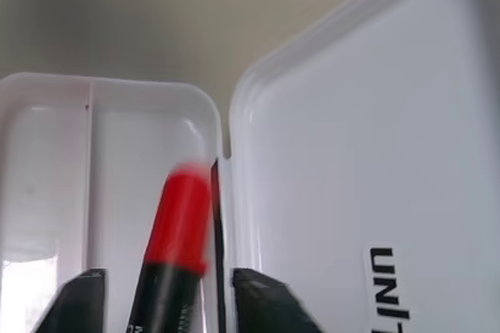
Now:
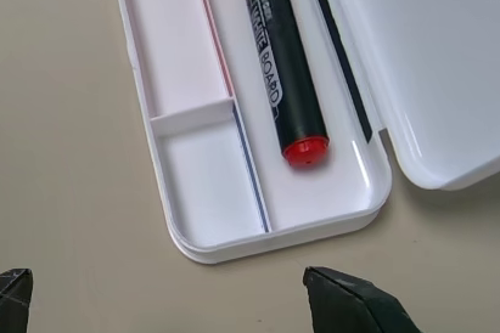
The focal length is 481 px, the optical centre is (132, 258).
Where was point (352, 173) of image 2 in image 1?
out of view
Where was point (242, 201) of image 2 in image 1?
out of view
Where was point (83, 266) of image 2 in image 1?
out of view
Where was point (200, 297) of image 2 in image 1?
out of view
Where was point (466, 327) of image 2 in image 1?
out of view
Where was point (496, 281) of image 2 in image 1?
out of view
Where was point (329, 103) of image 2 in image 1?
out of view
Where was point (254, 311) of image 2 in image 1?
out of view
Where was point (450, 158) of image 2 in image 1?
out of view
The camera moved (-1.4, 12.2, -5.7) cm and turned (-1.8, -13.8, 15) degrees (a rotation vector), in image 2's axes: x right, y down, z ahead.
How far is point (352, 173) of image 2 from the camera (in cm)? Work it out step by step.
Match in image 1: out of view, so can't triangulate
Depth ≈ 18.8 cm
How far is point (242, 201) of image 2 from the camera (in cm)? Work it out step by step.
Match in image 1: out of view, so can't triangulate
Depth ≈ 19.6 cm
